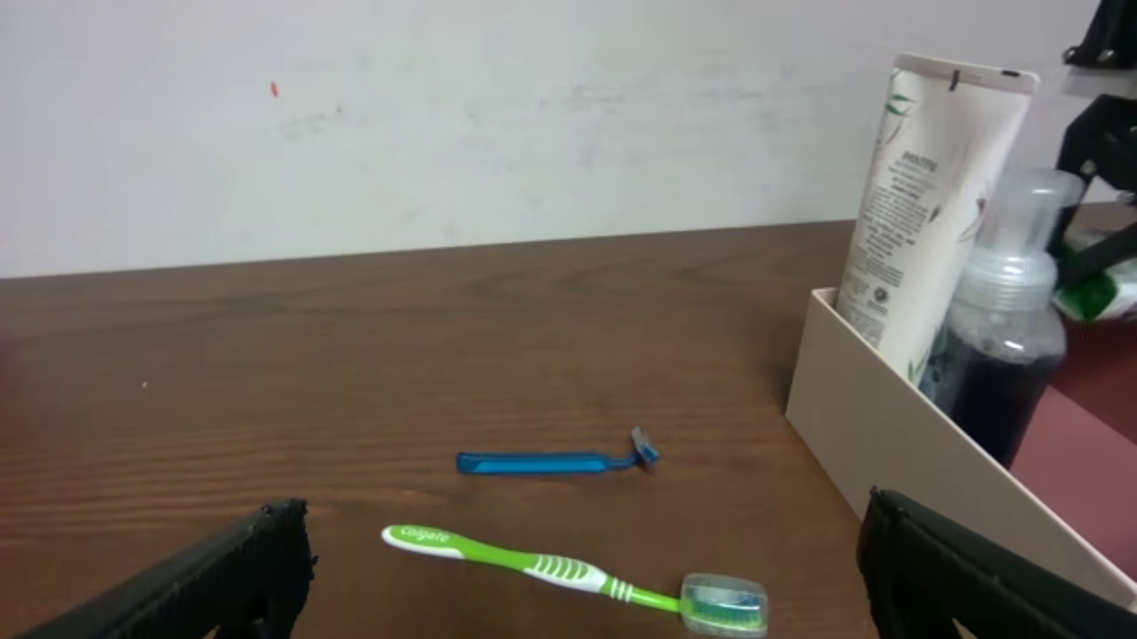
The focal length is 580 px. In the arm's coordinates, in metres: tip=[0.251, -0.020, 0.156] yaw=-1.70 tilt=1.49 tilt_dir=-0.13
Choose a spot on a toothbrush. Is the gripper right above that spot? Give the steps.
Toothbrush: pixel (720, 604)
Spot straight below the gripper: below the picture
Gap right in the picture ≈ 0.063 m
Gap up in the picture ≈ 0.087 m
Picture right, in the arm's axes = (cos(yaw), sin(yaw)) = (cos(-1.70), sin(-1.70)) = (-0.129, -0.992)
Picture up, in the arm's axes = (-sin(yaw), cos(yaw)) = (0.992, -0.129)
Move = gap right × picture right + gap up × picture up = 0.063 × (-0.129, -0.992) + 0.087 × (0.992, -0.129) = (0.078, -0.074) m
Goal = tip + move = (0.251, -0.020) + (0.078, -0.074) = (0.329, -0.094) m
Length of the move = √(0.078² + (-0.074)²) = 0.108 m
Lined up (within 0.02 m)? 0.108 ≥ 0.02, so no
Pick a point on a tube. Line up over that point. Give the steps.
Tube: pixel (956, 103)
Spot straight below the gripper: below the picture
Gap right in the picture ≈ 0.159 m
Gap up in the picture ≈ 0.185 m
Picture right, in the arm's axes = (cos(yaw), sin(yaw)) = (cos(-1.70), sin(-1.70)) = (-0.129, -0.992)
Picture up, in the arm's axes = (-sin(yaw), cos(yaw)) = (0.992, -0.129)
Move = gap right × picture right + gap up × picture up = 0.159 × (-0.129, -0.992) + 0.185 × (0.992, -0.129) = (0.163, -0.182) m
Goal = tip + move = (0.251, -0.020) + (0.163, -0.182) = (0.414, -0.202) m
Length of the move = √(0.163² + (-0.182)²) = 0.244 m
Lined up already (within 0.02 m)? 0.244 ≥ 0.02, so no
